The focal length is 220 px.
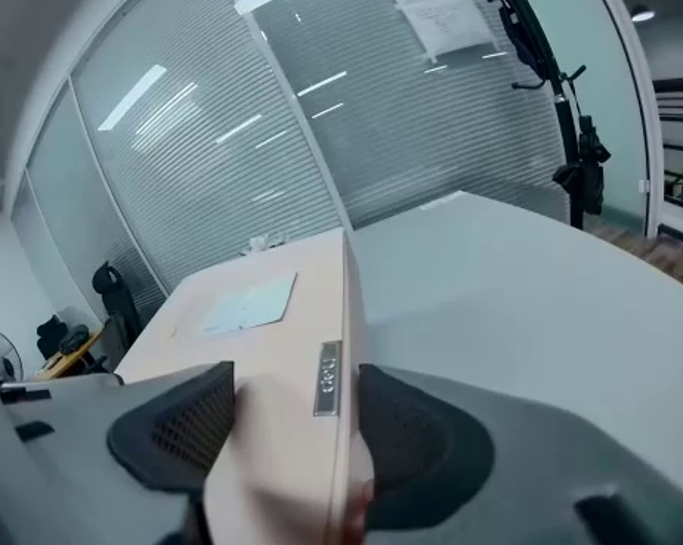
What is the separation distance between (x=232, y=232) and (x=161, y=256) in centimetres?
47.4

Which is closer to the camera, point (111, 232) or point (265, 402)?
point (265, 402)

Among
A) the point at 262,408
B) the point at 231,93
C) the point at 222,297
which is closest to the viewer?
the point at 262,408

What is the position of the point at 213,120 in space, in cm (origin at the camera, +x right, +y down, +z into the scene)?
(-47.8, -60.1, 65.0)

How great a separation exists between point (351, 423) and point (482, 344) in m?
0.233

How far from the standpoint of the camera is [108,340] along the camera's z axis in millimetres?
828

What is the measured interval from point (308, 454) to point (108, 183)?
4.777 feet

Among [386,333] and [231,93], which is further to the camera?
[231,93]

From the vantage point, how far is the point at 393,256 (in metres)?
0.541

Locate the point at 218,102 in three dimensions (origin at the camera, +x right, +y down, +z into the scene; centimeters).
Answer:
(-44.9, -66.1, 62.0)

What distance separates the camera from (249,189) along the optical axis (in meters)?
0.788

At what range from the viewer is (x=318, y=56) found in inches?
22.47

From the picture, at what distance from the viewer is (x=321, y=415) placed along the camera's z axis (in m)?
0.093

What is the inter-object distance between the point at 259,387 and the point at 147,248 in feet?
4.170

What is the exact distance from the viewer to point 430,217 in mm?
656

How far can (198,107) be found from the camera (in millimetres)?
617

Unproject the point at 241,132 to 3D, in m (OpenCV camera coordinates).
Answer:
(-0.361, -0.538, 0.683)

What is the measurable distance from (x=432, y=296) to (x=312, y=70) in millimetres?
810

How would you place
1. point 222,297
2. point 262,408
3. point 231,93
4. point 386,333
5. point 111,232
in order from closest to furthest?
point 262,408, point 222,297, point 386,333, point 231,93, point 111,232

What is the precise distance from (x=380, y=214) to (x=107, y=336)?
1.612m

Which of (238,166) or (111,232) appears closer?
(238,166)

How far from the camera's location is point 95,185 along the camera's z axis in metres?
0.696

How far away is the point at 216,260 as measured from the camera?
929mm
